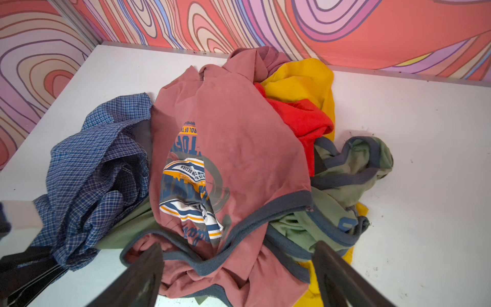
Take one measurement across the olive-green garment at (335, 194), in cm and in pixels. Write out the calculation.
Actual size ≈ 20.0 cm
Endpoints: (304, 249), (368, 137)
Size in the image = √((368 − 304)² + (249 − 137)²) = 129 px
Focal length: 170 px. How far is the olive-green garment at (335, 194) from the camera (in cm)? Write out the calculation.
Distance = focal length × actual size / size in the image = 170 × 20.0 / 129 = 26.4 cm
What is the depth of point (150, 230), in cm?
25.3
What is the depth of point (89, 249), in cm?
24.6
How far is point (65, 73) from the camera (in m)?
0.582
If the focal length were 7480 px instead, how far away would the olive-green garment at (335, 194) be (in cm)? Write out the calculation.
Distance = focal length × actual size / size in the image = 7480 × 20.0 / 129 = 1159.7 cm
